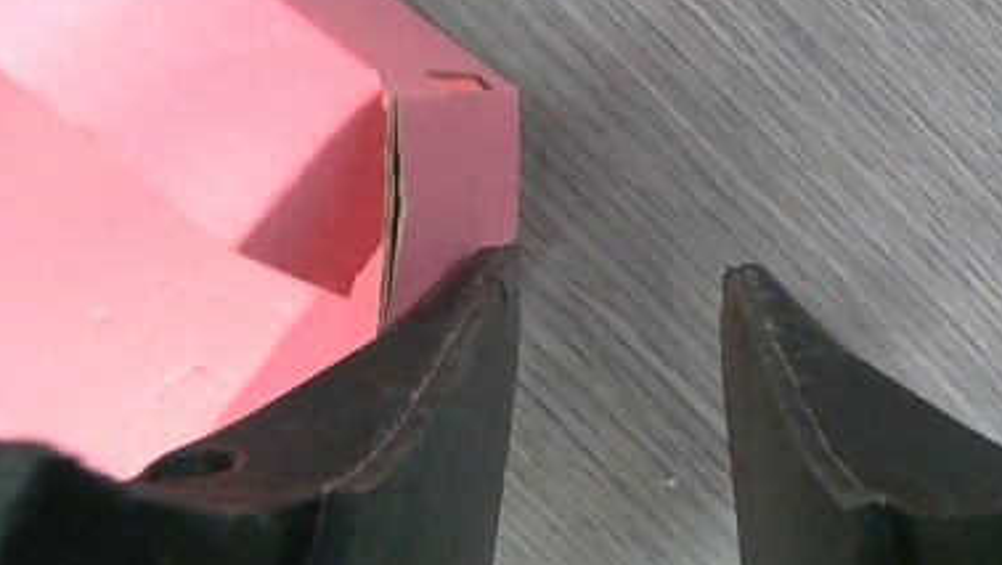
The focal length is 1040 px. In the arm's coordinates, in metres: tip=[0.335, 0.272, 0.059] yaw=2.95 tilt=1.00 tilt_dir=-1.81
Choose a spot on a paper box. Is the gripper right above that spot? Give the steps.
Paper box: pixel (263, 128)
Going straight down, the gripper lands at: (600, 279)
Error right in the picture ≈ -0.040 m
Error up in the picture ≈ 0.015 m
Picture right, in the arm's axes = (cos(yaw), sin(yaw)) = (cos(2.95), sin(2.95)) = (-0.982, 0.190)
Picture up, in the arm's axes = (-sin(yaw), cos(yaw)) = (-0.190, -0.982)
Move = error right * picture right + error up * picture up = -0.040 * (-0.982, 0.190) + 0.015 * (-0.190, -0.982) = (0.036, -0.022) m
Target = tip + move = (0.335, 0.272) + (0.036, -0.022) = (0.371, 0.250) m
Length of the move = sqrt(0.036^2 + (-0.022)^2) = 0.042 m
Lined up (within 0.02 m)? 0.042 >= 0.02, so no
